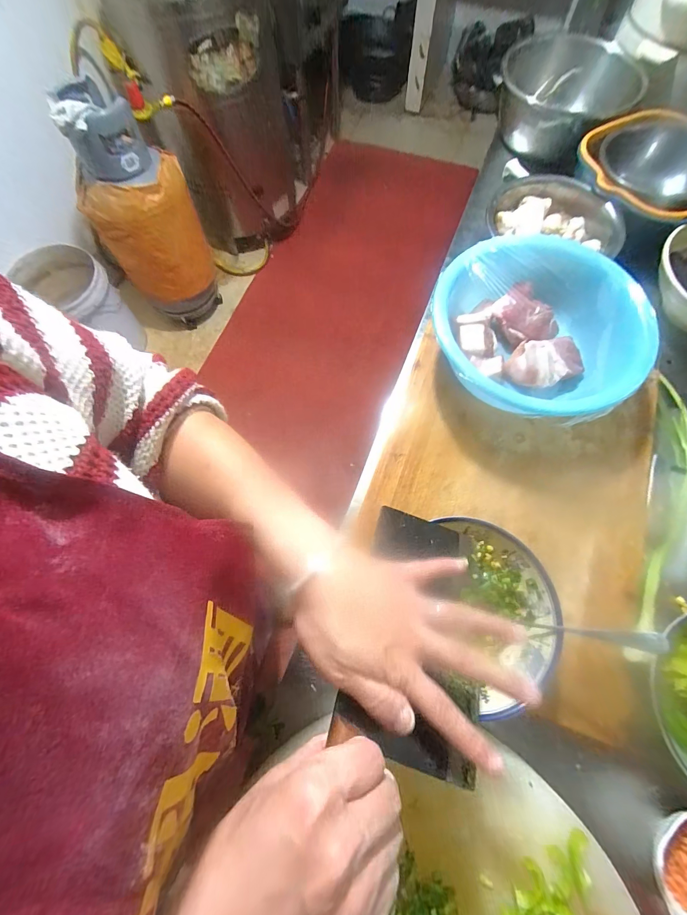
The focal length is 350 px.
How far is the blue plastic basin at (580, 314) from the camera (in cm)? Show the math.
Opposite edges: (433, 328), (659, 328)
Real size ≈ 32.2 cm
Size in the image = 659 - 433 = 226 px
Depth = focal length · real size / size in the image = 350 · 32.2 / 226 = 49.9 cm
